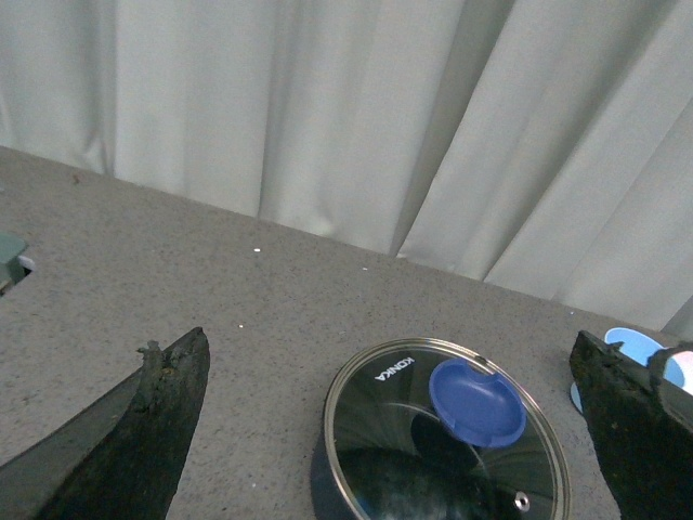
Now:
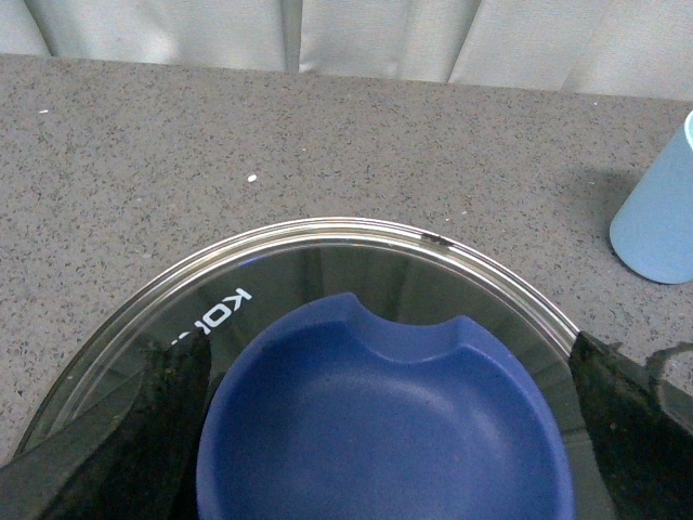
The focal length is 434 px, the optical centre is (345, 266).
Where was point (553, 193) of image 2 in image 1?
[540, 360]
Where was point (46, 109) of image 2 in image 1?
[258, 249]
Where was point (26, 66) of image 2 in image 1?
[247, 222]
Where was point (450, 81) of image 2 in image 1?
[485, 281]
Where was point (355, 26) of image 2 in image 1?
[437, 242]
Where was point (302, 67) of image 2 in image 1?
[399, 255]
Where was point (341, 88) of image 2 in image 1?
[421, 272]
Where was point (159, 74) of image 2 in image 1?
[318, 241]
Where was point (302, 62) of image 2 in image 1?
[400, 252]
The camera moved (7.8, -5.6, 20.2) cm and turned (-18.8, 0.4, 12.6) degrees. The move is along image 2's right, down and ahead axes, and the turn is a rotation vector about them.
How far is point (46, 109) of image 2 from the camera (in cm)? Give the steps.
Same point in image 1: (258, 249)
Lens distortion: small
Without the rotation = (258, 249) rotated by (18.8, -0.4, -12.6) degrees = (231, 122)
Shift in x = 231 - 46 = 185 px
Pixels from centre = 231 - 345 = -114 px
Depth = (focal length * move right - pixels from centre * move ahead) / shift = (434 * 7.8 - (-114) * 20.2) / 185 = (3385.2 - (-2302.8)) / 185 = 5688 / 185 = 30.7 cm
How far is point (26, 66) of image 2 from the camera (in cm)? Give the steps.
Same point in image 1: (247, 222)
Lens distortion: small
Without the rotation = (247, 222) rotated by (18.8, -0.4, -12.6) degrees = (211, 95)
Shift in x = 211 - 26 = 185 px
Pixels from centre = 211 - 345 = -134 px
Depth = (focal length * move right - pixels from centre * move ahead) / shift = (434 * 7.8 - (-134) * 20.2) / 185 = (3385.2 - (-2706.8)) / 185 = 6092 / 185 = 32.9 cm
